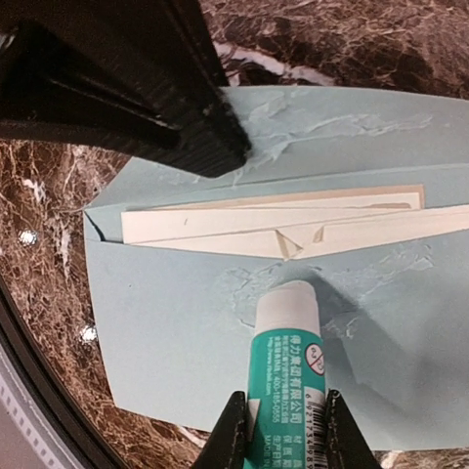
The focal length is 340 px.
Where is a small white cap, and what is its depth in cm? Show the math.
Pixel: (287, 307)
Opposite edges: (257, 307), (318, 308)
Size in pixels = √((318 - 257)² + (308 - 307)²) = 61 px
True size ≈ 2.0 cm
Distance = focal length · true size / size in pixels = 340 · 2.0 / 61 = 11.1 cm
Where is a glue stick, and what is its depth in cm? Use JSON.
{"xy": [287, 381], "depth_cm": 8.3}
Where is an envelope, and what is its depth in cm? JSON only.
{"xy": [450, 331], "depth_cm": 10.6}
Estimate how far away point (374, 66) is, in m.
0.107
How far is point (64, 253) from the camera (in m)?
0.157
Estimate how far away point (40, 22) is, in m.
0.033
